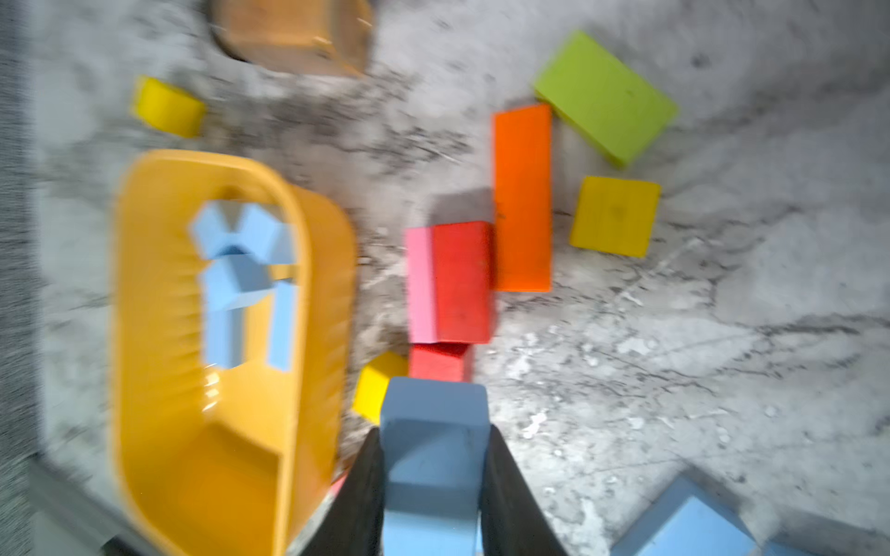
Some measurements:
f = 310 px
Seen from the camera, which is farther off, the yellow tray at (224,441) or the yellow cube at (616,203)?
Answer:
The yellow tray.
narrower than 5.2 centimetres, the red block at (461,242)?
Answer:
Yes.
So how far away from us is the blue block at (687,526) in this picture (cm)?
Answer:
Roughly 14.7 centimetres.
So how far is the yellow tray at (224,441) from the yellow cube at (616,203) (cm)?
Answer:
Roughly 33.9 centimetres.
